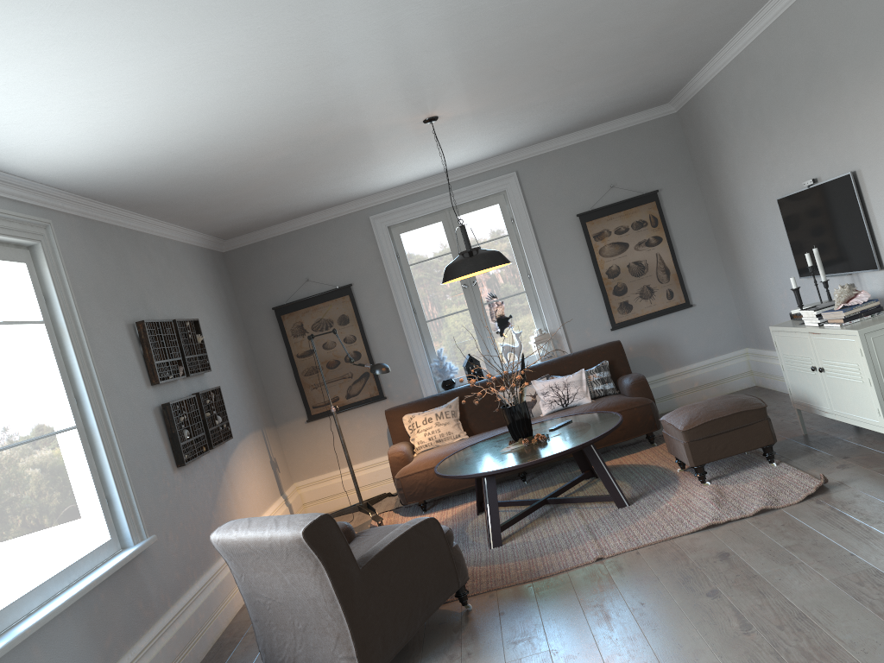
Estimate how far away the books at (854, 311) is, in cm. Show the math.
Edge pixels: (823, 318), (880, 304)
Physical size ~ 33.2 cm
Size in the image = sqrt((880 - 823)**2 + (318 - 304)**2) = 59 px
Focal length ~ 770 px
Distance from the camera = focal length * physical size / size in the image = 770 * 33.2 / 59 = 433.3 cm
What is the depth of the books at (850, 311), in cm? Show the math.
Edge pixels: (822, 317), (879, 303)
Physical size ~ 33.3 cm
Size in the image = sqrt((879 - 822)**2 + (317 - 303)**2) = 59 px
Distance from the camera = focal length * physical size / size in the image = 770 * 33.3 / 59 = 434.6 cm
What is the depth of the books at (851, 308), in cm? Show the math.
Edge pixels: (823, 316), (879, 302)
Physical size ~ 33.2 cm
Size in the image = sqrt((879 - 823)**2 + (316 - 302)**2) = 58 px
Distance from the camera = focal length * physical size / size in the image = 770 * 33.2 / 58 = 440.8 cm
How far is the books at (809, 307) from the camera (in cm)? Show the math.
Edge pixels: (790, 311), (833, 305)
Physical size ~ 28.5 cm
Size in the image = sqrt((833 - 790)**2 + (311 - 305)**2) = 43 px
Distance from the camera = focal length * physical size / size in the image = 770 * 28.5 / 43 = 510.3 cm
